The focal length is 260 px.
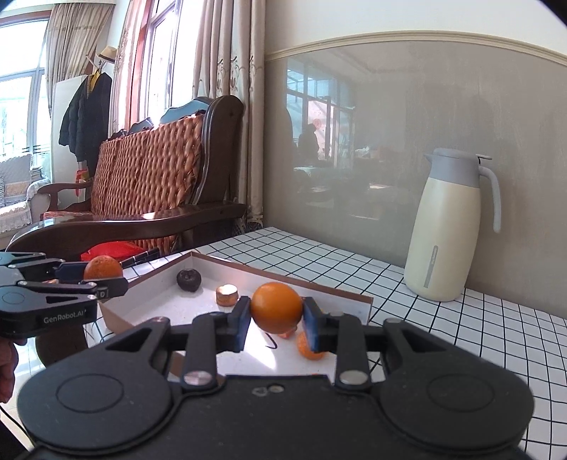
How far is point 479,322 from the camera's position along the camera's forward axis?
336mm

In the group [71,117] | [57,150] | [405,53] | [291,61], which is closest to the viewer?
[405,53]

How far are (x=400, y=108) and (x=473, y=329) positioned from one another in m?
0.47

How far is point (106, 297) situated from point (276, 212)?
0.66m

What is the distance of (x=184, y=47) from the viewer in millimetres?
1170

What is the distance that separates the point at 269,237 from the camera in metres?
0.70

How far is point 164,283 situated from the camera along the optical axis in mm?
412

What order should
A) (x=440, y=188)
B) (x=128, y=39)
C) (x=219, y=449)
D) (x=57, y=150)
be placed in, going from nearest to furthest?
(x=219, y=449) → (x=440, y=188) → (x=128, y=39) → (x=57, y=150)

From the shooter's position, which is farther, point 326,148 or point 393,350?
point 326,148

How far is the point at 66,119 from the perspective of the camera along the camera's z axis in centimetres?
164.3

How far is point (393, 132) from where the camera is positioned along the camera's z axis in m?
0.52

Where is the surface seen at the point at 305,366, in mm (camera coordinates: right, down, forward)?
(33, 145, 281)

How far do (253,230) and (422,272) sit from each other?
541mm

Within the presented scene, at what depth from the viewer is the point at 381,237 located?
0.60 metres

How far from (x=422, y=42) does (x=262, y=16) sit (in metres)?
0.50

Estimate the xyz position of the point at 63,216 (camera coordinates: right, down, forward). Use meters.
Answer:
(-1.370, -0.159, 1.283)

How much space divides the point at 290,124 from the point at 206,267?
0.48 meters

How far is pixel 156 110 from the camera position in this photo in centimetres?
158.2

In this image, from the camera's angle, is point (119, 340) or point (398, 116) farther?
point (398, 116)

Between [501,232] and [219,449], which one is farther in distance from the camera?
[501,232]

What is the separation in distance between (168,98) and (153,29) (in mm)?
912

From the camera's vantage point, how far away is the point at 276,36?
2.159ft

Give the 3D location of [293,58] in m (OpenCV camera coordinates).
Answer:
(0.049, -0.530, 0.635)
